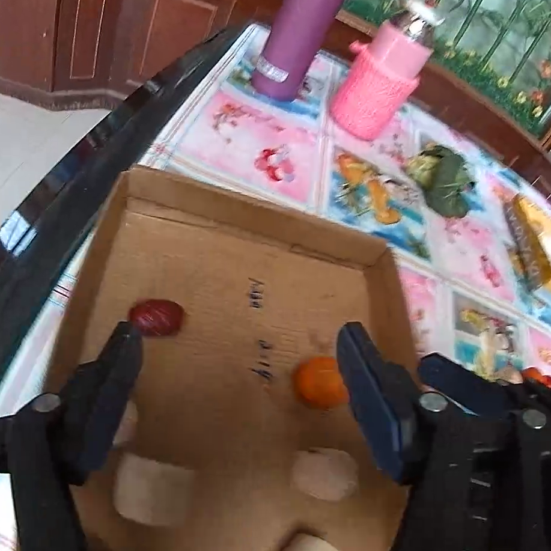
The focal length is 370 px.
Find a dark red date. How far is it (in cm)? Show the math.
Position in the image: (157, 318)
Opposite edges: (128, 317), (183, 317)
Apparent size = 183 − 128 = 55 px
True size ≈ 3.0 cm
Distance from the camera = focal length × true size / apparent size = 370 × 3.0 / 55 = 20.2 cm
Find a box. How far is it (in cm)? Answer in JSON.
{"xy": [267, 282], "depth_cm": 25.0}
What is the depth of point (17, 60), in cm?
120.2
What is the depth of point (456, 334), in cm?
28.7
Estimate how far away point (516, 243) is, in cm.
44.3
